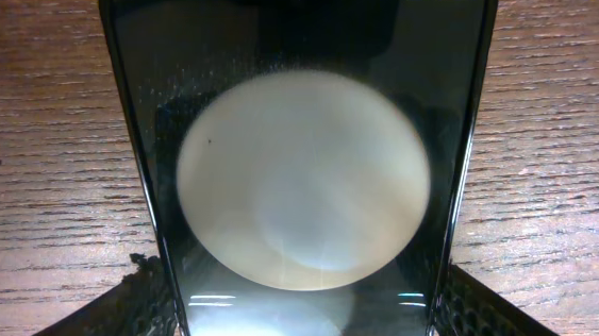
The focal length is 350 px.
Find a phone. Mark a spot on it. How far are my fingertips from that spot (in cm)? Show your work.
Where the fingertips would meet: pixel (308, 280), depth ≈ 9.5 cm
Phone: pixel (379, 30), depth ≈ 6.4 cm
Ahead = object depth - fingertip depth = 6.4 - 9.5 = -3.1 cm
Right of the fingertips ≈ 1.3 cm
Down from the fingertips ≈ -5.7 cm
Distance = sqrt(ahead^2 + right^2 + down^2) = sqrt((-3.1)^2 + 1.3^2 + (-5.7)^2) = 6.6 cm
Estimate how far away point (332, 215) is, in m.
0.077
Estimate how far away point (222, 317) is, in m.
0.091
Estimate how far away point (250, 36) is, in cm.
6.4
